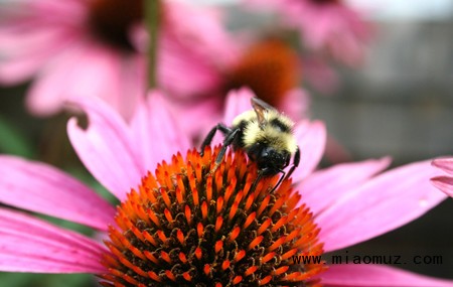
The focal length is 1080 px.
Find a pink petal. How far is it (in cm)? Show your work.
Pixel: (380, 205)
Endpoints: (319, 237), (434, 174)
Apparent size = √((434 − 319)² + (237 − 174)²) = 131 px
True size ≈ 2.1 cm
Distance from the camera = focal length × true size / apparent size = 1080 × 2.1 / 131 = 17.3 cm
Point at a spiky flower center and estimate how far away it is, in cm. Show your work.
Pixel: (267, 70)
Endpoints: (227, 83), (298, 60)
Apparent size = √((298 − 227)² + (83 − 60)²) = 75 px
True size ≈ 2.1 cm
Distance from the camera = focal length × true size / apparent size = 1080 × 2.1 / 75 = 30.2 cm
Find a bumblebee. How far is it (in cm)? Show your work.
Pixel: (261, 139)
Endpoints: (218, 123), (299, 156)
Apparent size = √((299 − 218)² + (156 − 123)²) = 87 px
True size ≈ 1.3 cm
Distance from the camera = focal length × true size / apparent size = 1080 × 1.3 / 87 = 16.1 cm
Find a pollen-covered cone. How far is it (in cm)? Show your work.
Pixel: (211, 229)
Endpoints: (109, 229), (318, 229)
Apparent size = 318 − 109 = 209 px
True size ≈ 3.2 cm
Distance from the camera = focal length × true size / apparent size = 1080 × 3.2 / 209 = 16.5 cm
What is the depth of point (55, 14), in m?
0.286
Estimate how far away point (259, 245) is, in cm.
16.2
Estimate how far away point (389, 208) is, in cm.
17.2
